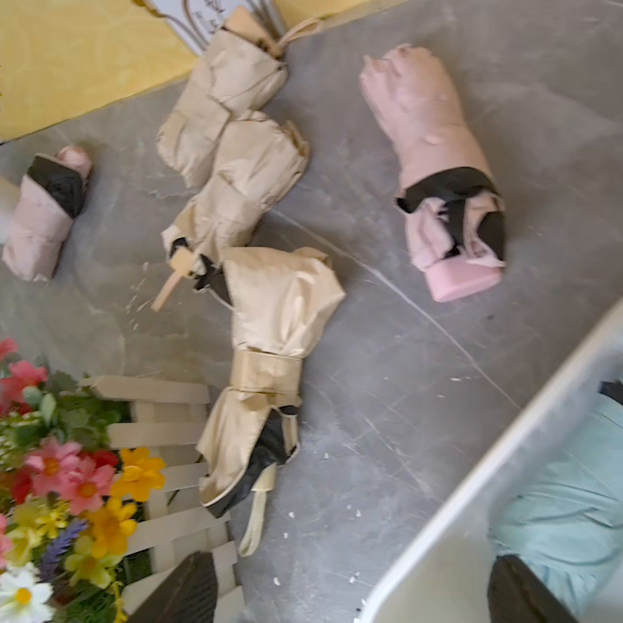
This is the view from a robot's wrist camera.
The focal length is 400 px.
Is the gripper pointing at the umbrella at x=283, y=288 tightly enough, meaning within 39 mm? No.
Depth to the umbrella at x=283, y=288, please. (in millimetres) 323
